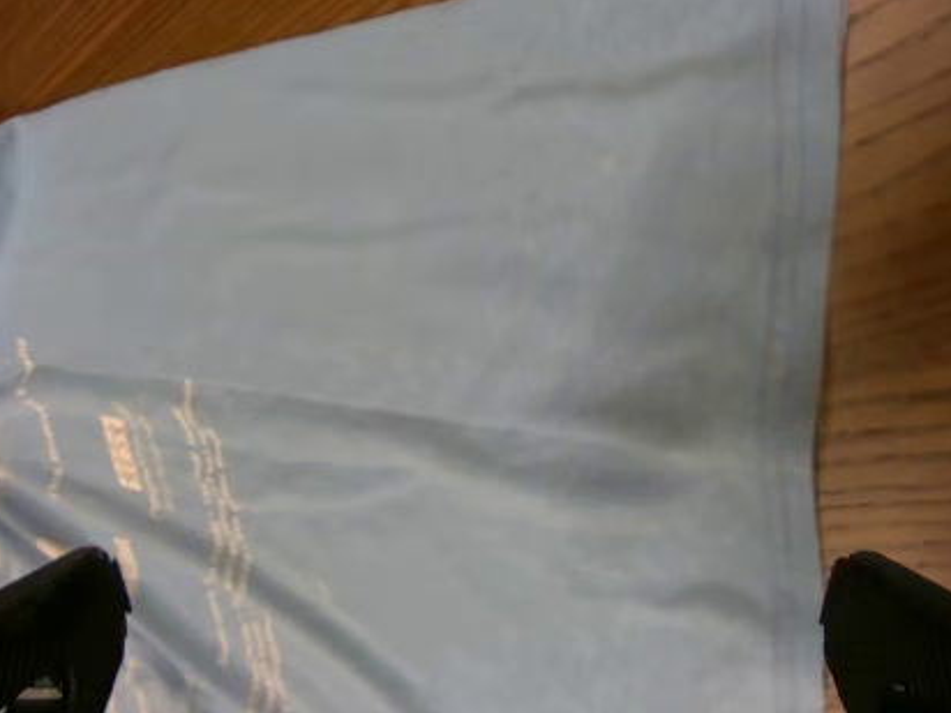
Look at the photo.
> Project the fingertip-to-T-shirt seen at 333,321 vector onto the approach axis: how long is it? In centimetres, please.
19.3 cm
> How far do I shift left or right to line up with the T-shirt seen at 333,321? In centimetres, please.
5.6 cm left
